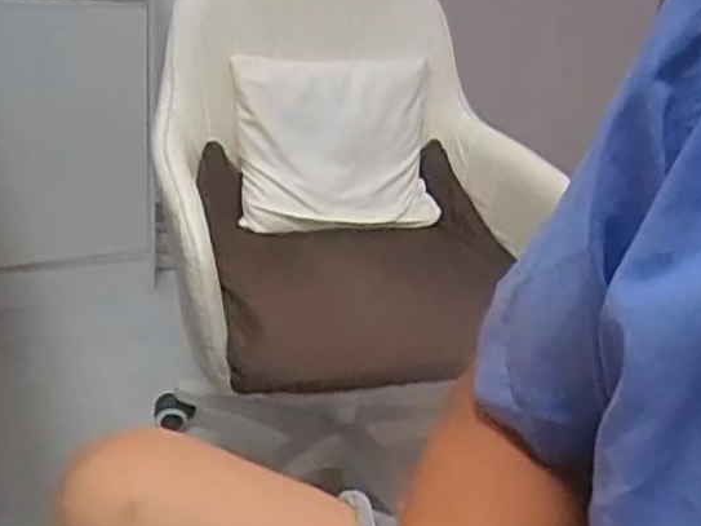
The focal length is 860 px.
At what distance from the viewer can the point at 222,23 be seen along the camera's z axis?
1.127m

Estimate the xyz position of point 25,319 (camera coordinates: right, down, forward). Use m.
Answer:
(-0.635, 0.111, 1.672)

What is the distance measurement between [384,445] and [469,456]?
84.0 centimetres

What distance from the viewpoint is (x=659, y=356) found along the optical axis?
26.6 centimetres

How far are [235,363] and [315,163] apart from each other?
39.1cm

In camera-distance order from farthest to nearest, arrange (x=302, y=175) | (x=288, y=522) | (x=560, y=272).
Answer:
(x=302, y=175)
(x=288, y=522)
(x=560, y=272)

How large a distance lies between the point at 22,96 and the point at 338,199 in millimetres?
739

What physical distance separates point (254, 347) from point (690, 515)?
685 mm

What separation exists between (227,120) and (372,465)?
527 millimetres

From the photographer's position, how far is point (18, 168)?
5.612 ft

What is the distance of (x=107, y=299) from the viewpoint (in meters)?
1.769

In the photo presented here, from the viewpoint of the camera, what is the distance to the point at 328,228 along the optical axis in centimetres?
119.6

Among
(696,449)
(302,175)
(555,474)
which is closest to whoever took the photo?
(696,449)

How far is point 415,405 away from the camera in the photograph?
124.6cm

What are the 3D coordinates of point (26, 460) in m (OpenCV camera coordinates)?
(-0.474, 0.289, 1.253)

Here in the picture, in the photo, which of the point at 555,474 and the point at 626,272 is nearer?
the point at 626,272

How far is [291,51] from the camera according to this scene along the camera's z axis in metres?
1.205

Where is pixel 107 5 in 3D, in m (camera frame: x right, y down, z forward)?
(-0.431, -0.457, 1.523)

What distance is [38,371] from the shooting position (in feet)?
5.553

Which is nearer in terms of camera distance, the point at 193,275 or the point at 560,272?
the point at 560,272

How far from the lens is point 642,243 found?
11.24 inches

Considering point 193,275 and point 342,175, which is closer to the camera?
point 193,275

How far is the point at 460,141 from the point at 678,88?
974 mm
